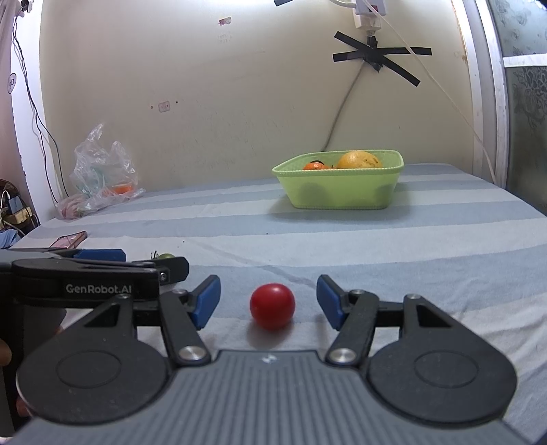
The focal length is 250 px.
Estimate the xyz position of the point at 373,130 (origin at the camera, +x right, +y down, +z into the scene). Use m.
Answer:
(0.227, -0.195, 0.493)

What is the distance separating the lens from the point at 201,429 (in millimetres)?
33

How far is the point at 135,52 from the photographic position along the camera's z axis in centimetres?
50.0

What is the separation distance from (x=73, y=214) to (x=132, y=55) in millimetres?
448

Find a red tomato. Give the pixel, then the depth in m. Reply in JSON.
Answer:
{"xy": [272, 305], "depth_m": 0.146}

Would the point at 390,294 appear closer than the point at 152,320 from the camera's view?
No

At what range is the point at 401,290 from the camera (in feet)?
0.52

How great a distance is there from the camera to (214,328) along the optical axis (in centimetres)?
16.1

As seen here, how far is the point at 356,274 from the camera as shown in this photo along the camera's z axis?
0.19 meters

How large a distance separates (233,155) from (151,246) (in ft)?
1.12

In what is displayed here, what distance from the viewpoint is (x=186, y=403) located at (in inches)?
1.55

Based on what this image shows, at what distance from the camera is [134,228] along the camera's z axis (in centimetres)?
37.0

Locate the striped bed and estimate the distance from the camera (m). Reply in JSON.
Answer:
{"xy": [393, 246], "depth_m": 0.210}

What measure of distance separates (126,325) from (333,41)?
0.58 meters

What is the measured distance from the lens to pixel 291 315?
15.1 centimetres

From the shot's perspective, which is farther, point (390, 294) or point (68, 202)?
point (68, 202)

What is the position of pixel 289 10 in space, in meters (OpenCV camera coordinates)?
(0.045, -0.457, 0.412)

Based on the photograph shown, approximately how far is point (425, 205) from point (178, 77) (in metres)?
0.58

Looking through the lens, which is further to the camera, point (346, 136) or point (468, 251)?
point (346, 136)

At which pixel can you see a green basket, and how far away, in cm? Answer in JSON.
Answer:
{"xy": [342, 195], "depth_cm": 29.6}
